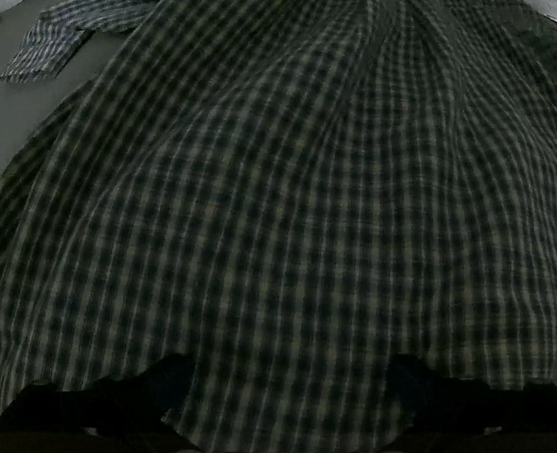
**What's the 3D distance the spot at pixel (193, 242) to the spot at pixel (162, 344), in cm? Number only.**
4.6

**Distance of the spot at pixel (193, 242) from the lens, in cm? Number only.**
15.0

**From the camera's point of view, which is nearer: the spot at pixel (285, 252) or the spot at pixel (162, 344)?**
spot at pixel (162, 344)

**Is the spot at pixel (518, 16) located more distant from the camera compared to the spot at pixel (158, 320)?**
Yes.

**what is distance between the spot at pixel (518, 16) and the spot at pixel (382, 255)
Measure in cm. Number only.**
33.0

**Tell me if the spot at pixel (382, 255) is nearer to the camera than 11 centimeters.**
No.

